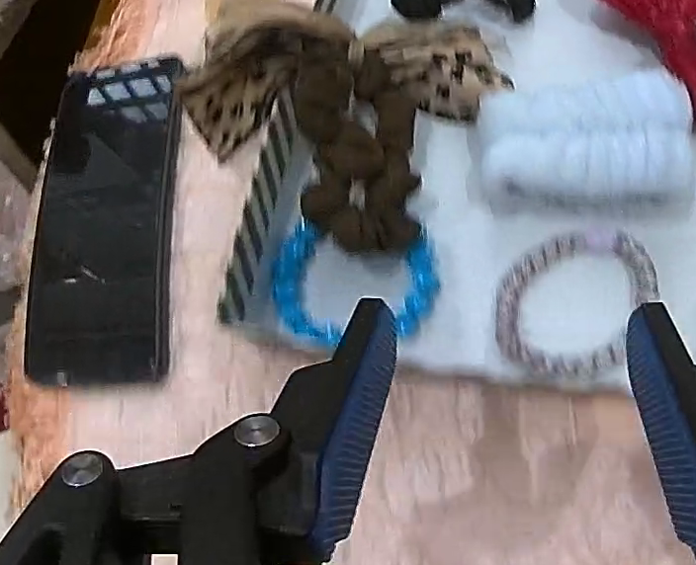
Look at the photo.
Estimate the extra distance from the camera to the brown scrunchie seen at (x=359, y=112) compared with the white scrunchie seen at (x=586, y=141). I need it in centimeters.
Looks like 3.4 cm.
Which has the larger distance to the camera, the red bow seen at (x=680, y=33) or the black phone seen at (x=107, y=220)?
The black phone is farther.
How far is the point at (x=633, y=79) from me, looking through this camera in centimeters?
19.4 cm, roughly.
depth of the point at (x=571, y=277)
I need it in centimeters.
I'd estimate 21.5 cm.
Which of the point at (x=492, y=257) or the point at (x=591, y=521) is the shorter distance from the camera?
The point at (x=591, y=521).
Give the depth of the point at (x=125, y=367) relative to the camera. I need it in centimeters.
It's about 23.9 cm away.
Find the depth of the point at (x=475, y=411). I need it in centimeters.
21.1 cm, roughly.
